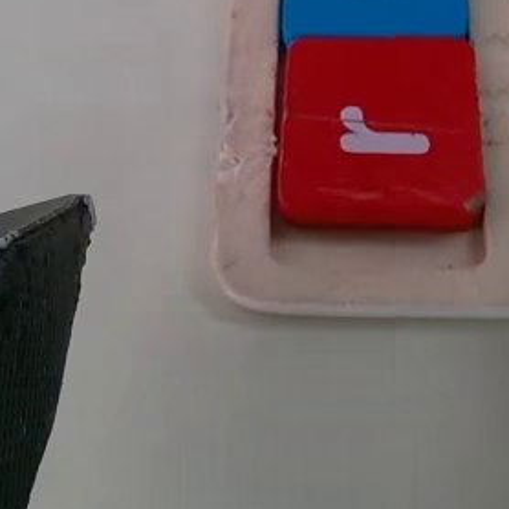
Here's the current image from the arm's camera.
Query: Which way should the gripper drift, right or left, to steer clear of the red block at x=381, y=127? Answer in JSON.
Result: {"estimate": "left"}
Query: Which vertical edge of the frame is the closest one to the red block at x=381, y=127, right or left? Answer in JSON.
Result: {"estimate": "right"}
